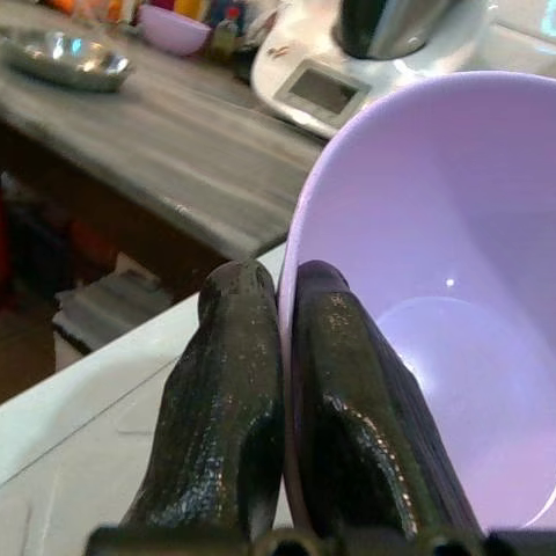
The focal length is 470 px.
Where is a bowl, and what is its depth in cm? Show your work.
Pixel: (174, 34)
Endpoints: (140, 20), (203, 44)
Apparent size = √((203 - 140)² + (44 - 20)²) = 67 px
True size ≈ 13.8 cm
Distance from the camera = focal length × true size / apparent size = 470 × 13.8 / 67 = 96.8 cm
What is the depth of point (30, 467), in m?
0.149
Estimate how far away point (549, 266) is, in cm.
14.1
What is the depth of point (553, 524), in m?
0.125
